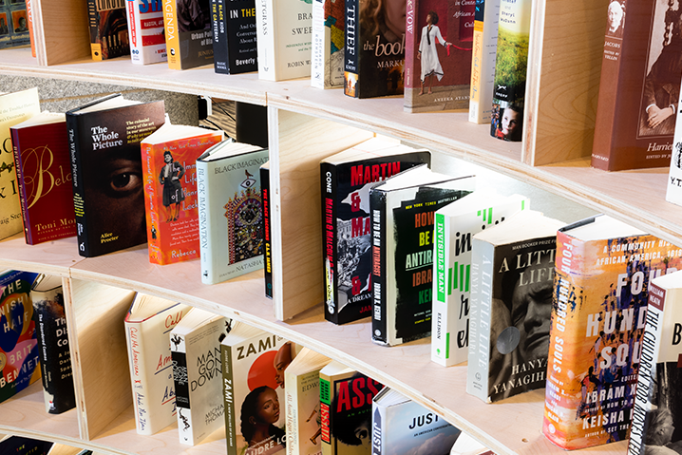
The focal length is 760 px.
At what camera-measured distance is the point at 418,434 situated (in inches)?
50.2

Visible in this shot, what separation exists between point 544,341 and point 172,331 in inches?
30.5

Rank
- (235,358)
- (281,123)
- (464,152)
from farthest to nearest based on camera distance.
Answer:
(235,358) → (281,123) → (464,152)

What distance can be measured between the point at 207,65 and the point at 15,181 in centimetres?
52

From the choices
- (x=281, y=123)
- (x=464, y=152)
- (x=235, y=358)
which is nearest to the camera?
(x=464, y=152)

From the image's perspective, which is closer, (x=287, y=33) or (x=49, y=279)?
(x=287, y=33)

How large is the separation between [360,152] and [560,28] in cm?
52

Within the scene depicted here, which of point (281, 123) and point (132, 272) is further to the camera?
point (132, 272)

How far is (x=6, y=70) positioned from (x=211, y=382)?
706 mm

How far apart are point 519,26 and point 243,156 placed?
0.67 meters

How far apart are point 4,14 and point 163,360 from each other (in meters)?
0.75

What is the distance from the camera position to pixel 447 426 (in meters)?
1.31

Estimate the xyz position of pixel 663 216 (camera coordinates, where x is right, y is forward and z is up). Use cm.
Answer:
(31, 71, 1)

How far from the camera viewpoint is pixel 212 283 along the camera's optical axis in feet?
4.70

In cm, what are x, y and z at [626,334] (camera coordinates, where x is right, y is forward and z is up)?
(36, 93, -13)

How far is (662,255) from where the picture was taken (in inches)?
35.5

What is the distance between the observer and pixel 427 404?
1.08m

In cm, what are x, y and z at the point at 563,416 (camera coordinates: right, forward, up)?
(28, 94, -24)

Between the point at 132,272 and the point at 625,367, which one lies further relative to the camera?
the point at 132,272

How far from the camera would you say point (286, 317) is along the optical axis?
130 centimetres

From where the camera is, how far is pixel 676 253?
2.98ft

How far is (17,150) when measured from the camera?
1477mm

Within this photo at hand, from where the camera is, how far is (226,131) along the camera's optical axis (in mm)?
1940
